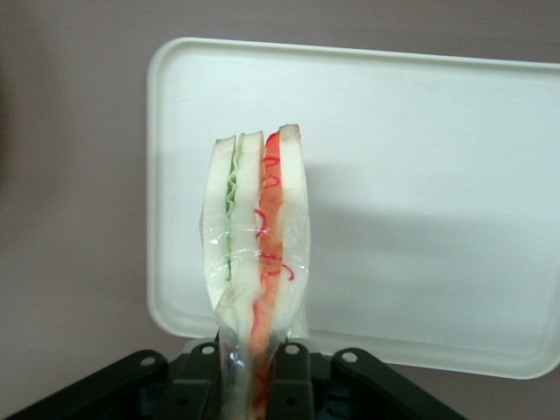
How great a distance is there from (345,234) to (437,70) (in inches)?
6.01

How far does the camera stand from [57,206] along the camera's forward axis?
1.060ft

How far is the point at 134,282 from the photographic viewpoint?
33.2 centimetres

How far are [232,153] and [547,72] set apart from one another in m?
0.257

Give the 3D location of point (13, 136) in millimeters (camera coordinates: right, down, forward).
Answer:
(-248, -73, 312)

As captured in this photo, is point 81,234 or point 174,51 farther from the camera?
point 81,234

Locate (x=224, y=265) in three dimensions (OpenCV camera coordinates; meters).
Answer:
(-0.025, 0.022, 0.144)

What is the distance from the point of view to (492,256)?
0.967ft

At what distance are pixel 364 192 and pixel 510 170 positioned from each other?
12.0cm

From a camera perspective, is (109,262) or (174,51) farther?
(109,262)

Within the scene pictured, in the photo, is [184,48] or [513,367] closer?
[184,48]

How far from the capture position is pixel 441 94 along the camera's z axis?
0.272m

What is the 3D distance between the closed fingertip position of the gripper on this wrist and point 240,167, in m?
0.077

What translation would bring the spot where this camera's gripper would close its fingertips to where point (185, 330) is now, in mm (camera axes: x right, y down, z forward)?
(-83, 61, 168)

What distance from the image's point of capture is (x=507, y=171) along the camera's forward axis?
279mm

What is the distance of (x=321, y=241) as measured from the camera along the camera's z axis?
0.305 meters

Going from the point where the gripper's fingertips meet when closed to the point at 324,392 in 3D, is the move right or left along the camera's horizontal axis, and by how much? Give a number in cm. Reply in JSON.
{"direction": "right", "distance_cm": 2.5}

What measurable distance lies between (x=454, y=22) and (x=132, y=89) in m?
0.268

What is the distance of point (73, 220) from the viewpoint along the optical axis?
12.78 inches

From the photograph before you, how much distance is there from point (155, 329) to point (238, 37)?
0.285 metres

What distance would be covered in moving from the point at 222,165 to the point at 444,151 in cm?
19.7

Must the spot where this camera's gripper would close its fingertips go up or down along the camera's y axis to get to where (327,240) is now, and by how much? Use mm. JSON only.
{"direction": "up", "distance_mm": 29}

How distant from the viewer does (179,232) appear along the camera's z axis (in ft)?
1.037

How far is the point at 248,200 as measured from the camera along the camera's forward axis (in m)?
0.158

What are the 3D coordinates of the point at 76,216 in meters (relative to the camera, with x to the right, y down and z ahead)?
(-0.197, 0.002, 0.323)
